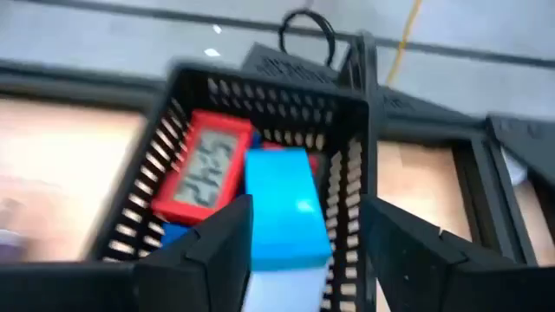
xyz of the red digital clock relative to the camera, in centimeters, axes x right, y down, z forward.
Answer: (-4.1, 1.5, 14.7)
